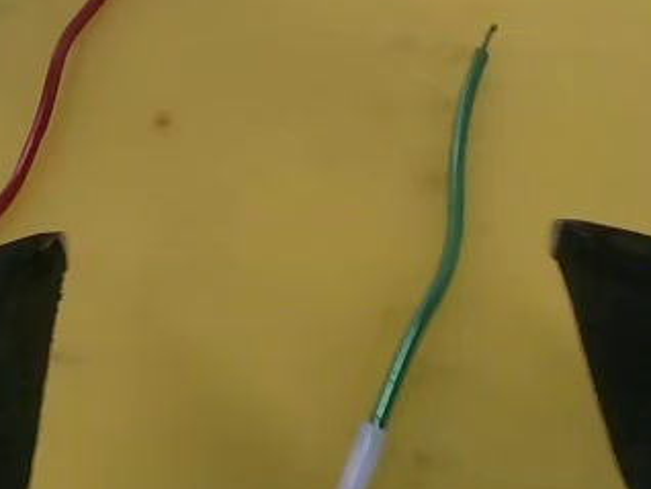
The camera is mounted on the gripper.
From this vantage point, how far off is the spot at pixel (23, 338)? Report lengths in centimetres. No need to be exact. Return JSON.
Answer:
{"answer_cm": 8}
Given the spot at pixel (25, 365) and the green candle near (455, 217), return the one farther from the camera. Return JSON.
Answer:
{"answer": "green candle near (455, 217)"}
I want to know how far the spot at pixel (385, 50) is from the camera. Report lengths in centimetres. No need to be exact. Return JSON.
Answer:
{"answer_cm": 18}
Verify: the spot at pixel (647, 297) has smaller depth from the camera than the spot at pixel (95, 162). Return JSON.
Answer:
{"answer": true}
Estimate depth: the spot at pixel (414, 318). Report lengths in centimetres. No need to be exact. Return JSON.
Answer:
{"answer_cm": 15}
How far is the green candle near (455, 217) to the spot at pixel (385, 50)? Report lengths in centimetres. No need to be exact. Return JSON.
Answer:
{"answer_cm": 4}
Find the distance between the spot at pixel (226, 414) and the camera. Report lengths in centimetres. No need to be exact. Return JSON.
Answer:
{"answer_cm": 14}
Work out how far the spot at pixel (647, 297) is from the spot at pixel (226, 414). Report lengths in centimetres. No need to be exact. Return JSON.
Answer:
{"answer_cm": 8}
